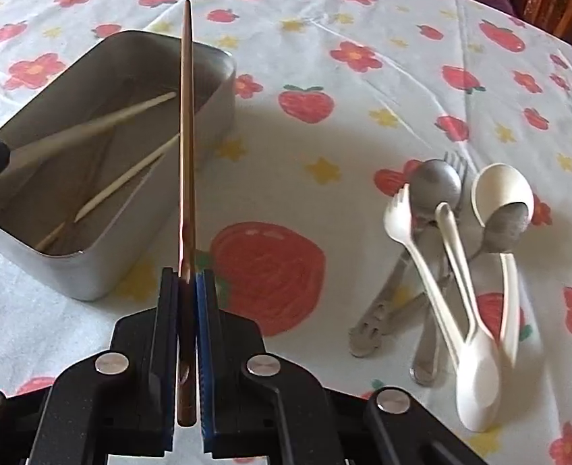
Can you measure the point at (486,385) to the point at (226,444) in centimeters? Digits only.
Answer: 20.0
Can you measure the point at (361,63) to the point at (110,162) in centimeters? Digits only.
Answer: 27.3
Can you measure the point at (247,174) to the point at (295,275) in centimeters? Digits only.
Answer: 8.7
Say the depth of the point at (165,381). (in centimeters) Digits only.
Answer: 7.9
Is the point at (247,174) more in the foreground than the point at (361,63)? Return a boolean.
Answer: true
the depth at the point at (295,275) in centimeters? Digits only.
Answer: 26.1
